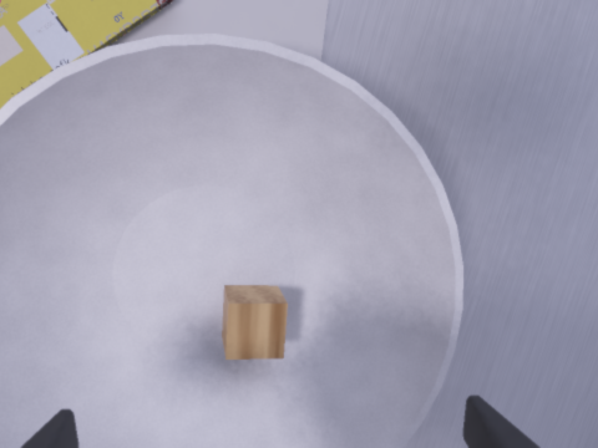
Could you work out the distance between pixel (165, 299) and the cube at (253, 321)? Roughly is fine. Somewhere around 4 cm.
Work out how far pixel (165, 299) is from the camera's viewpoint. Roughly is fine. 22 cm, roughly.
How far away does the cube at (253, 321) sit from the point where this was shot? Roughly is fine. Its depth is about 20 cm.
